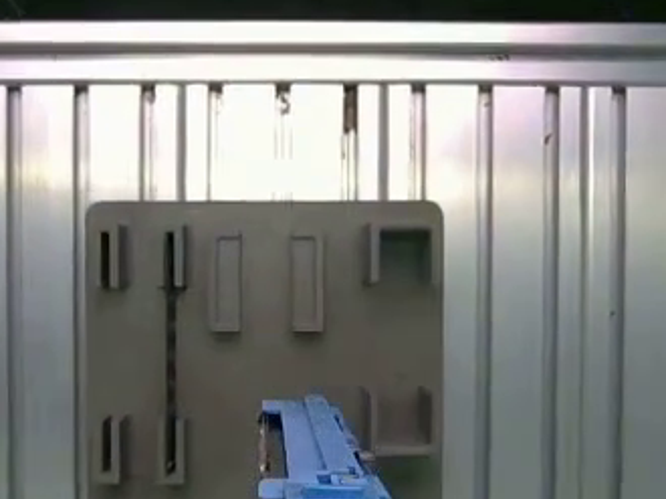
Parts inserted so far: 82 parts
From the spot seen at (263, 330), how far is the point at (299, 300)? Give it in cm.
approximately 2.8 centimeters

Estimate the true distance between the point at (537, 205) and the point at (396, 362). Give it in cm.
approximately 12.6 centimeters

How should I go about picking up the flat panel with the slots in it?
Grip it by its outer edges.

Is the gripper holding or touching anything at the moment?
It doesn't appear to be holding anything, though the view doesn't show its tip clearly enough to be certain.

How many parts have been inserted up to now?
So far, 82 parts have been inserted.

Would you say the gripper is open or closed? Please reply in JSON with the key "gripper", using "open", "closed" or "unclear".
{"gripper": "unclear"}

If I'm looking through this camera, how far away is the spot seen at (263, 330)? Give it in cm.
approximately 46.3 centimeters

How far off is the point at (253, 25) from whoever took this picture? Give it in cm.
approximately 47.8 centimeters

